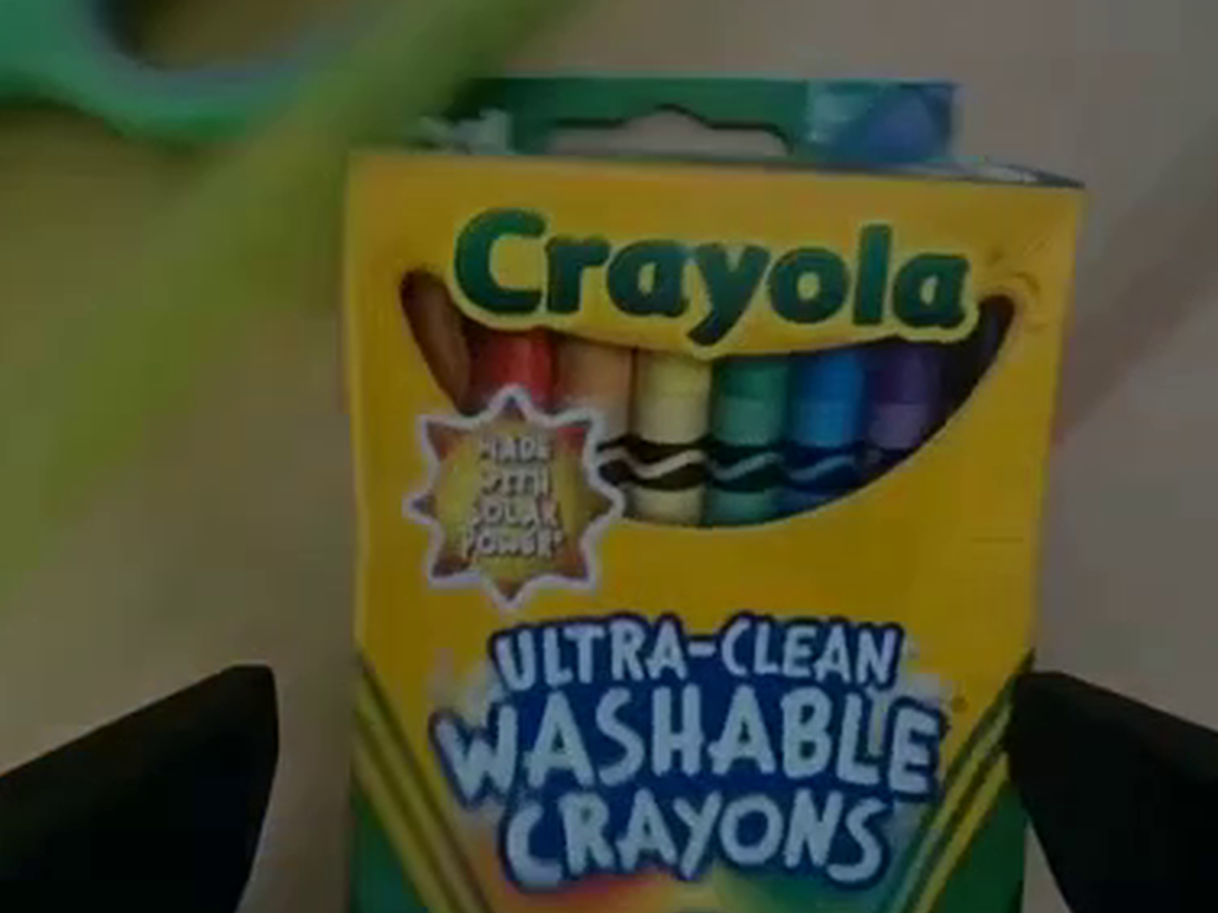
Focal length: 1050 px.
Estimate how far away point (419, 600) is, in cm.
10.7
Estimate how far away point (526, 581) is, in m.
0.11
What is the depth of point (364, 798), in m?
0.11
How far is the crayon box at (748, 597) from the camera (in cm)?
10.6
